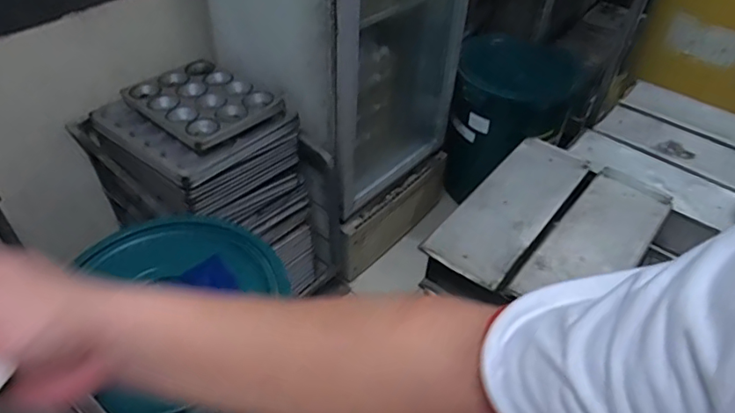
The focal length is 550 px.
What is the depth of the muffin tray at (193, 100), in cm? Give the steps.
Edges: (120, 91), (284, 109)
Physical size: about 42.5 cm
Size in pixels = sqrt((284 - 120)^2 + (109 - 91)^2) = 165 px
Depth = focal length * physical size / size in pixels = 550 * 42.5 / 165 = 141.7 cm
